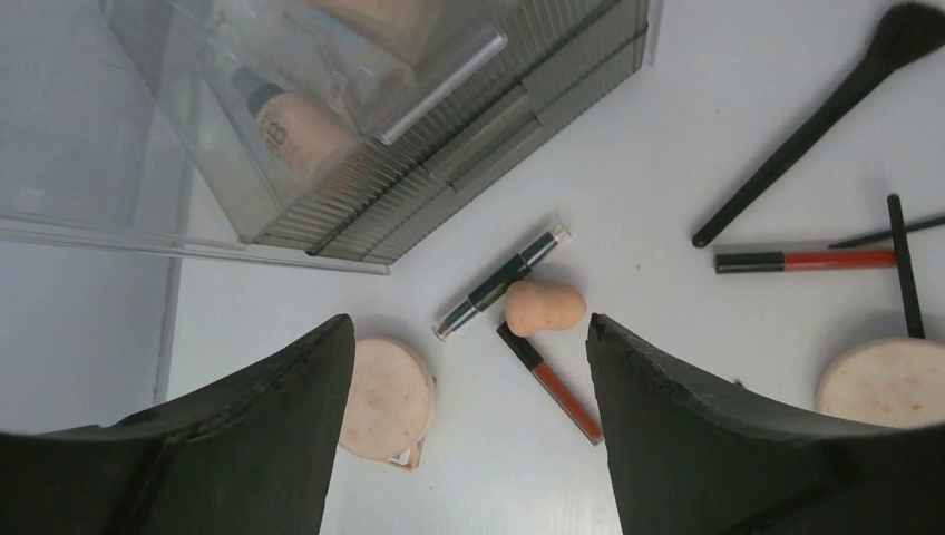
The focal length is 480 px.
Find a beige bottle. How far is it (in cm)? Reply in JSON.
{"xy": [300, 133], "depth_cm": 23.5}
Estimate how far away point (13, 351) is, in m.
0.38
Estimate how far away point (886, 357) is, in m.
0.27
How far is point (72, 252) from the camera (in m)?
0.41
